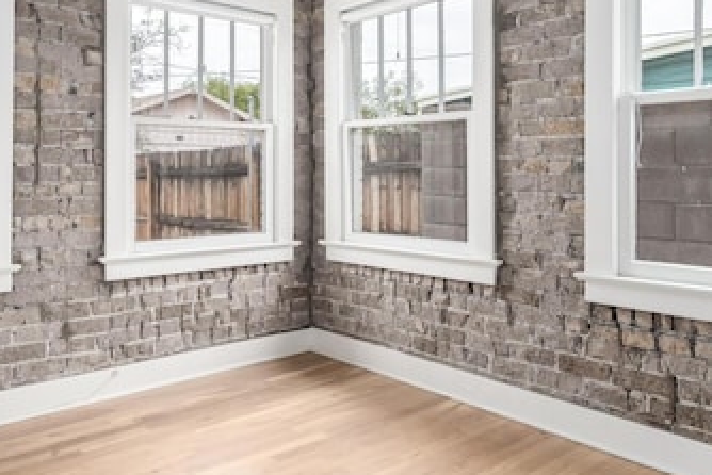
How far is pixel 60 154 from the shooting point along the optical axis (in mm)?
3282

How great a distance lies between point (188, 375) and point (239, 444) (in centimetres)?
95

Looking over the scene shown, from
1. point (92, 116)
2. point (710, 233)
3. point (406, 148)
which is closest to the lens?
point (710, 233)

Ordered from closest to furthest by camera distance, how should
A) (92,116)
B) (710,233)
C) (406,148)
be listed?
1. (710,233)
2. (92,116)
3. (406,148)

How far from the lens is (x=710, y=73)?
9.18 feet

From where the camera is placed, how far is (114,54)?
3.39m

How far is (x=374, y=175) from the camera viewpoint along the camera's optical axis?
4.18 metres

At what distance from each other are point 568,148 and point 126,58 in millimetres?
2267

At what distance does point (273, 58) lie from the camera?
422cm

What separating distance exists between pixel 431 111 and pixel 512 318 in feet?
3.89

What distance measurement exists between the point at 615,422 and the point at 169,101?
108 inches

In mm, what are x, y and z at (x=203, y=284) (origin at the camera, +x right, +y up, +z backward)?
(-906, -265, -3978)

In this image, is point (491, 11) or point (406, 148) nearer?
point (491, 11)

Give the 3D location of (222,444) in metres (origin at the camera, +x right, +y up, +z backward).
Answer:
(-0.60, -0.91, -3.10)

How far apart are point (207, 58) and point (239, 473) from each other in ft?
7.66

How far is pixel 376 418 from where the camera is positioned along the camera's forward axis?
346 centimetres

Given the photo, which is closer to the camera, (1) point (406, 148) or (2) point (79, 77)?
(2) point (79, 77)

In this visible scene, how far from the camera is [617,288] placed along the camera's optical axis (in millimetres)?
3002

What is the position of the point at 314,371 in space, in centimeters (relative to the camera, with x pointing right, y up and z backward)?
(-26, -79, -417)

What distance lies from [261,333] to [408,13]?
7.06 feet

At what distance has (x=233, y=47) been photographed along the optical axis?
13.3 ft

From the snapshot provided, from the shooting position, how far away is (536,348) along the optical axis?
3374mm

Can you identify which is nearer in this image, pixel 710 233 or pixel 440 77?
pixel 710 233
